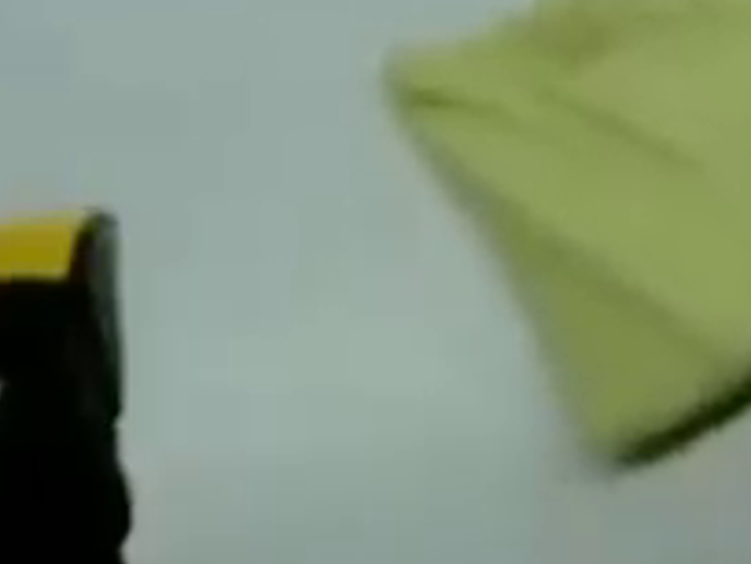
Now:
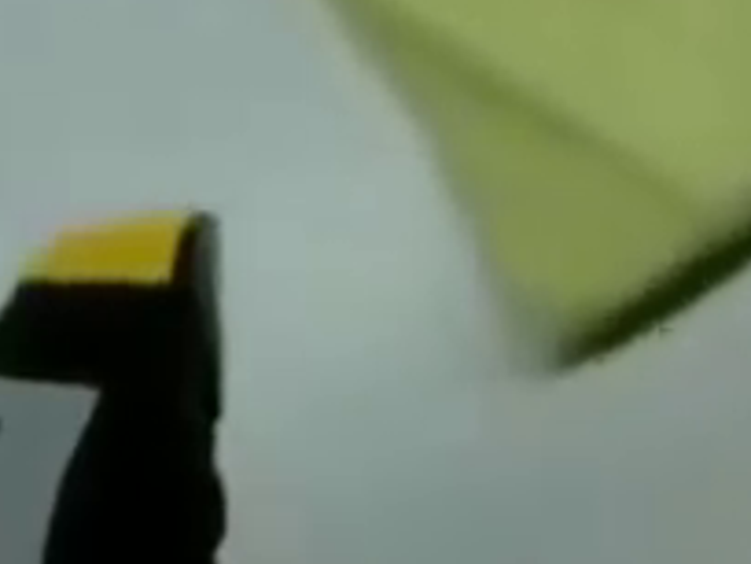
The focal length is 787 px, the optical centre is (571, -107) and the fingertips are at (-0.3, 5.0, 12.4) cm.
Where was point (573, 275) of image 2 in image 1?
[629, 403]
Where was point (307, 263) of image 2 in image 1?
[389, 388]
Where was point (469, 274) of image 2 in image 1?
[542, 402]
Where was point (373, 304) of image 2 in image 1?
[464, 422]
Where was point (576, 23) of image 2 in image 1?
[641, 205]
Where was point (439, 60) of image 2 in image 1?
[528, 235]
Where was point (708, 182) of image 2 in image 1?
[744, 332]
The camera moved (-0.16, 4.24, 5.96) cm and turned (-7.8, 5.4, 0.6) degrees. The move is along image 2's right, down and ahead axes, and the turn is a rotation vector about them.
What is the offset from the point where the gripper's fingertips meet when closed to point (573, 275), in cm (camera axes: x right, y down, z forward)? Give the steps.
Match in image 1: (629, 403)
Lens distortion: too large to triangulate
Estimated depth ≈ 19.8 cm
Right of the camera ≈ 0.1 cm
Down from the camera ≈ 10.5 cm
Offset = (right, down, depth) - fingertips = (0.1, 10.5, 19.8) - (-0.3, 5.0, 12.4) = (0.4, 5.5, 7.4) cm
If I closed now, would that point be between the fingertips? no
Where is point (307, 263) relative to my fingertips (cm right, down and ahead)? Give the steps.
Match in image 1: (389, 388)
Lens distortion: too large to triangulate
Estimated depth ≈ 18.8 cm
Right of the camera ≈ -7.2 cm
Down from the camera ≈ 10.0 cm
Offset = (right, down, depth) - fingertips = (-7.2, 10.0, 18.8) - (-0.3, 5.0, 12.4) = (-6.9, 5.0, 6.4) cm
If I closed now, would that point be between the fingertips? no
